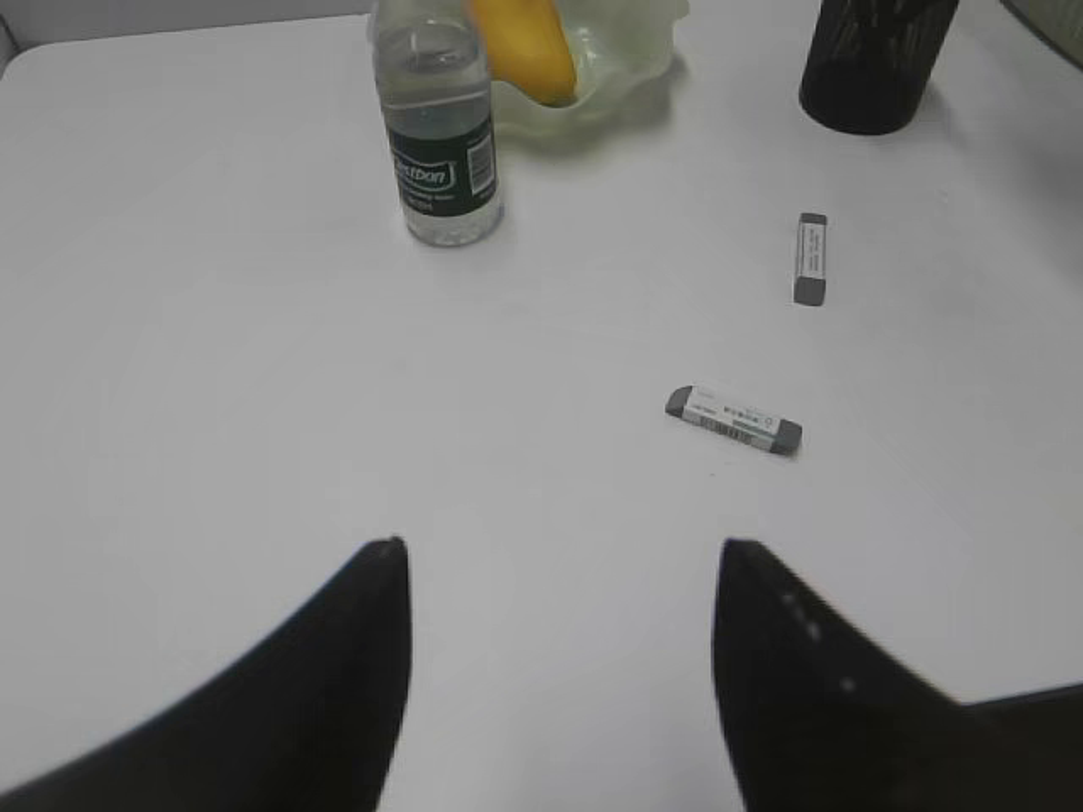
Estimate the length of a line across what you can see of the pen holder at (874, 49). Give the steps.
Real size ~ 7.4 cm
Opposite edges: (813, 43), (929, 73)
Size in the image = sqrt((929 - 813)**2 + (73 - 43)**2) = 120 px
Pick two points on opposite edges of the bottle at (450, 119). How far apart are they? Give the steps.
Real size ~ 5.4 cm
Opposite edges: (386, 125), (489, 116)
Size in the image = sqrt((489 - 386)**2 + (125 - 116)**2) = 103 px
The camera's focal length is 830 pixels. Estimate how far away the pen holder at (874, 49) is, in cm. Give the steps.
Distance from the camera = focal length * real size / size in the image = 830 * 7.4 / 120 = 51.2 cm
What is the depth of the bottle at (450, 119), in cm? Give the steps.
Distance from the camera = focal length * real size / size in the image = 830 * 5.4 / 103 = 43.5 cm
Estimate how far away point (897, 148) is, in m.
0.54
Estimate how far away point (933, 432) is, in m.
0.41
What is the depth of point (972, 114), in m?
0.56
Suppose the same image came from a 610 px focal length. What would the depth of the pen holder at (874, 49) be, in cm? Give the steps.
Distance from the camera = focal length * real size / size in the image = 610 * 7.4 / 120 = 37.6 cm
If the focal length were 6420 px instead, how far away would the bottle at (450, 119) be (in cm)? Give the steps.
Distance from the camera = focal length * real size / size in the image = 6420 * 5.4 / 103 = 336.6 cm
